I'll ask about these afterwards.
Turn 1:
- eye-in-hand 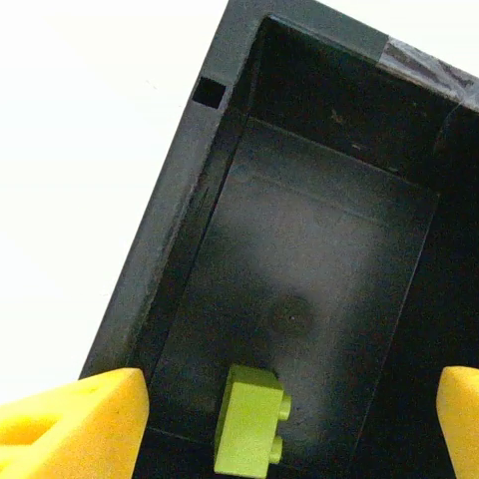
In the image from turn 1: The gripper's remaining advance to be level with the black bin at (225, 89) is 0.038 meters.
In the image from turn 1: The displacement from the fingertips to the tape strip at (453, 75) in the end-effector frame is 0.045 meters to the right, 0.066 meters up and 0.049 meters forward.
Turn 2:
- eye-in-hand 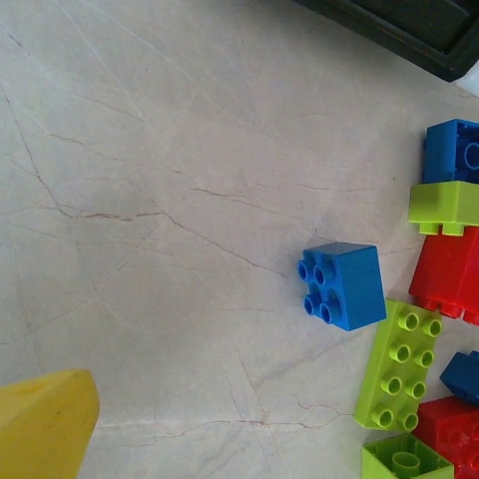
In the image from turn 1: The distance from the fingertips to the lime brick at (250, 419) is 0.060 meters.
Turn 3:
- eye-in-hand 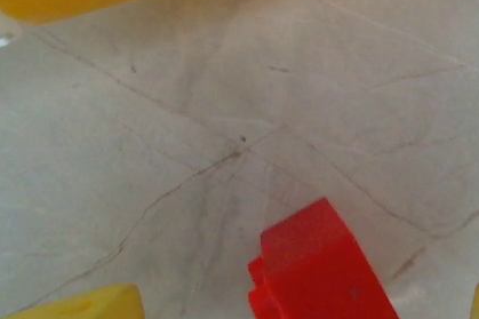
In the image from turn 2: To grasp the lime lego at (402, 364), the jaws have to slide right.
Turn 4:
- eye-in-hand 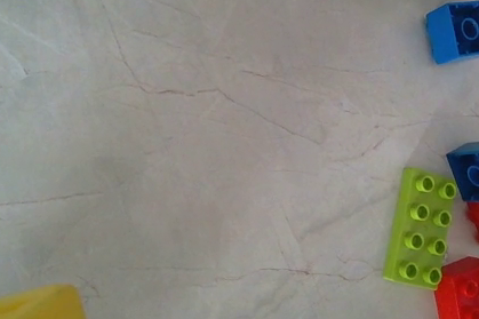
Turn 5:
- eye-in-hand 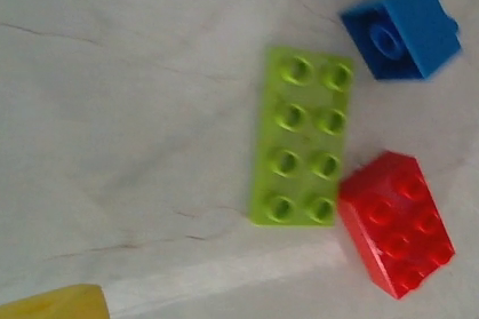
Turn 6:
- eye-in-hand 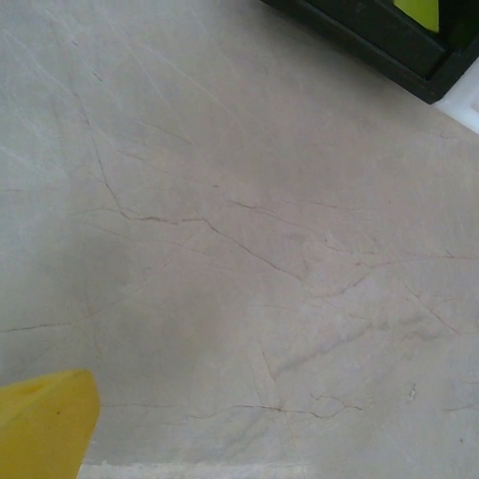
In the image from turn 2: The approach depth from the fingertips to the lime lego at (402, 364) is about 0.079 meters.
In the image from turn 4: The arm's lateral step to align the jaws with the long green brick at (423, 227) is 0.067 meters to the right.
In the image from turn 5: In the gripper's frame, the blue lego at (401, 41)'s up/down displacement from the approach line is 0.034 meters up.
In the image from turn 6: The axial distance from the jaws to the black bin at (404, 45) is 0.147 meters.
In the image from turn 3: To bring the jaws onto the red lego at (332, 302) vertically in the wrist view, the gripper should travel 0.007 meters up.
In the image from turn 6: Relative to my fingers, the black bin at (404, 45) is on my right.
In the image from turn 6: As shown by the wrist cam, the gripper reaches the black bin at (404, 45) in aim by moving up.
